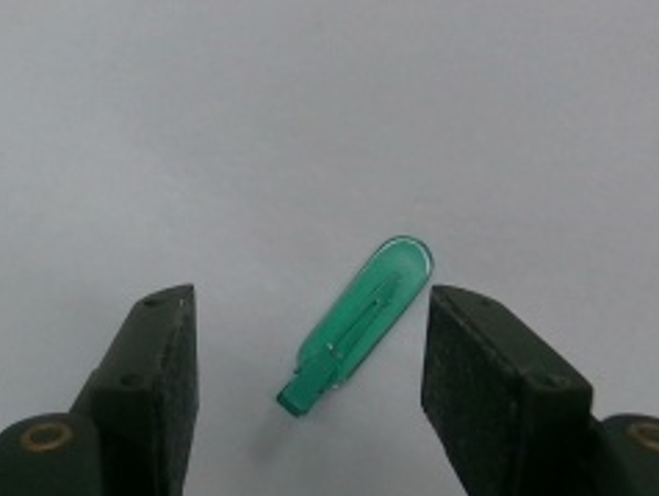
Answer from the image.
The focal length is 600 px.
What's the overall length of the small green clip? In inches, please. 2.1
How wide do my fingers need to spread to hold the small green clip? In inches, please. 0.6
